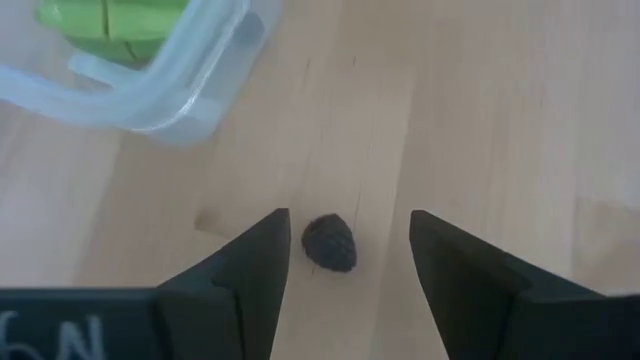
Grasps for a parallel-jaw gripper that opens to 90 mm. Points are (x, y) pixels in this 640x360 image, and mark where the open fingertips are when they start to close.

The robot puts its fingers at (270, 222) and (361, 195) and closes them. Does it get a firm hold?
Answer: No

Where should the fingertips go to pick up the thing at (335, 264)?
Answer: [[283, 262], [370, 230]]

